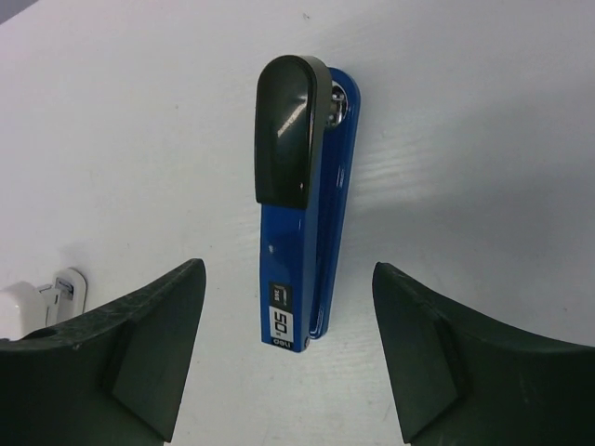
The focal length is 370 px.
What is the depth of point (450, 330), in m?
0.078
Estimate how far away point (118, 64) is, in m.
0.249
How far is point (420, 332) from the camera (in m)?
0.093
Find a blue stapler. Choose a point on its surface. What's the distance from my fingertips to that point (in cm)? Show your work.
Where the fingertips would meet: at (288, 268), depth ~ 14.9 cm
Blue stapler: at (307, 99), depth ~ 14.5 cm
Forward = object depth - fingertip depth = 14.5 - 14.9 = -0.4 cm
Right of the fingertips ~ 0.8 cm
Down from the fingertips ~ -6.7 cm
Total distance = sqrt(forward**2 + right**2 + down**2) = sqrt((-0.4)**2 + 0.8**2 + (-6.7)**2) = 6.8 cm
